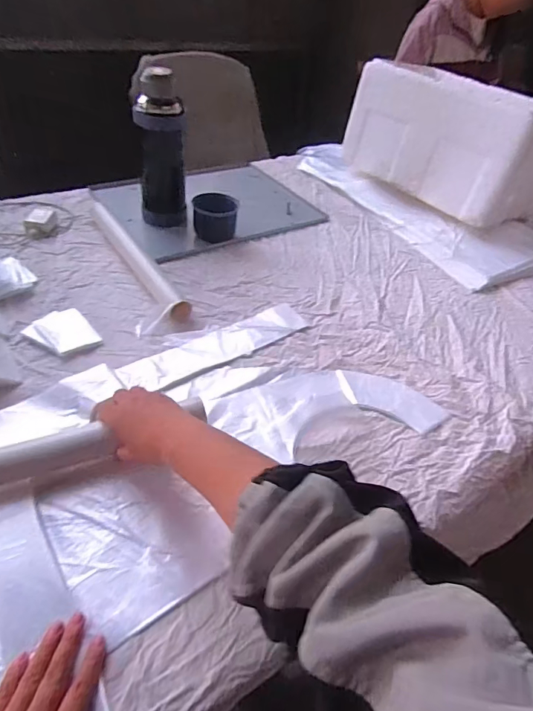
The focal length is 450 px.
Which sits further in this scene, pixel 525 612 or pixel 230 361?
pixel 525 612

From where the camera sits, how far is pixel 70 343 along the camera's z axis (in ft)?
2.063

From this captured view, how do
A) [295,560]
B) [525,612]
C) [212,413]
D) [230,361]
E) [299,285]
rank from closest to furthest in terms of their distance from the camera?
[295,560]
[212,413]
[230,361]
[299,285]
[525,612]

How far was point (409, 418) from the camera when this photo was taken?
61.0 centimetres

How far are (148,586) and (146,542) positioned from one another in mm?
42

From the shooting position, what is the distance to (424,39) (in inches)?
59.10

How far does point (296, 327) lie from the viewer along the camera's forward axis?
2.381 feet

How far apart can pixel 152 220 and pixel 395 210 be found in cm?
53.8

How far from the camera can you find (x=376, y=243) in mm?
953

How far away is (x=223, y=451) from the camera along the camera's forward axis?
411mm

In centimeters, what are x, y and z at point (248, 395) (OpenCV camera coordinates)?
(-2.4, 5.3, 60.7)

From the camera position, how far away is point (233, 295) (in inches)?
30.35

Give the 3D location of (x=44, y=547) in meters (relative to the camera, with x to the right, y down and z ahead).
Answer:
(-0.214, 0.185, 0.443)

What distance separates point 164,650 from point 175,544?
90 mm

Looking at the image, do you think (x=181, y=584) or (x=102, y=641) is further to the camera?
(x=181, y=584)

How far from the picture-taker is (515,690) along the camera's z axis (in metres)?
0.188

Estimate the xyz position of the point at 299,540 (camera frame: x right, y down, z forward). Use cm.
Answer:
(2.0, 11.1, 27.6)

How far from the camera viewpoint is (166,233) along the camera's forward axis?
939mm

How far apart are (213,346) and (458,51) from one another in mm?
1511

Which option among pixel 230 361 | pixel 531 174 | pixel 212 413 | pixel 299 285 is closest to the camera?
pixel 212 413

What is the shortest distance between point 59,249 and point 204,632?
26.78 inches

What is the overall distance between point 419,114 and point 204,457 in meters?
0.913

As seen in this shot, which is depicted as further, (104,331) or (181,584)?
(104,331)
